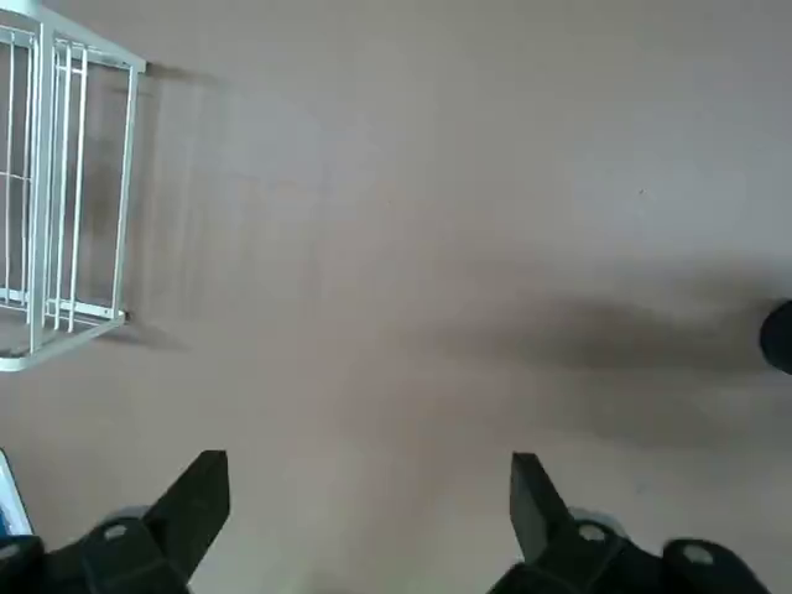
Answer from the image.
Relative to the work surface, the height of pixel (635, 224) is 0 mm.
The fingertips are 444 mm off the work surface.
